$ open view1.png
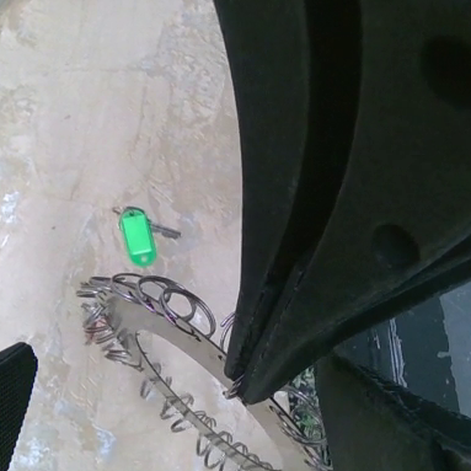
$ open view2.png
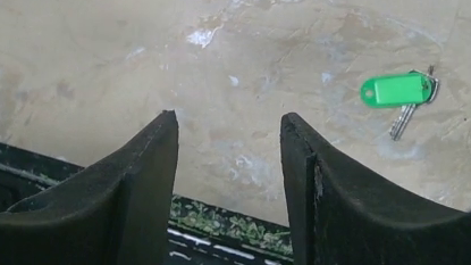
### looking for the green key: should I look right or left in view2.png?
Right

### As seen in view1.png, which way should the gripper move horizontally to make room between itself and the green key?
Right

